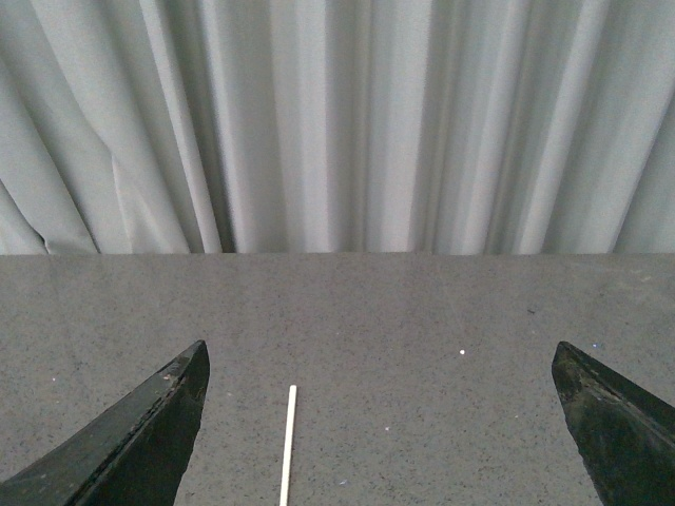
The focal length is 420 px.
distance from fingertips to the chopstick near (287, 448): 0.33 metres
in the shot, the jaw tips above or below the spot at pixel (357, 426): above
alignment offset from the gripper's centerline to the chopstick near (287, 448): left by 0.06 metres, down by 0.28 metres
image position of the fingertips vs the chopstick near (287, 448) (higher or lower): higher
